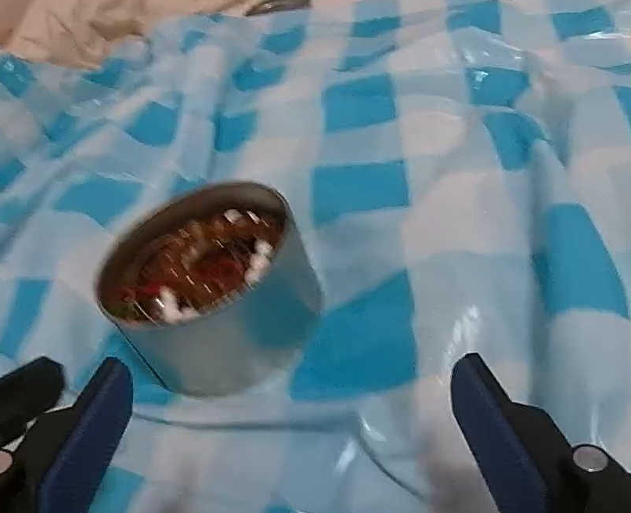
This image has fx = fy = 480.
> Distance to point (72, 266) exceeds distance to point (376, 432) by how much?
103 millimetres
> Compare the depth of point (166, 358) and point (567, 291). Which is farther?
Point (166, 358)
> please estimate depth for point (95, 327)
245 millimetres
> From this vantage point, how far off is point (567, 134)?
219 millimetres
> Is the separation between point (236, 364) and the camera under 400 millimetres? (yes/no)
Yes
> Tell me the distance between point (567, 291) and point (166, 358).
157 millimetres
